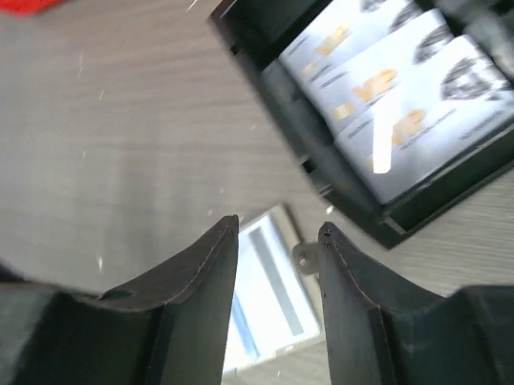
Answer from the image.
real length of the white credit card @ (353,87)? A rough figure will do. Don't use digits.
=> Nine centimetres
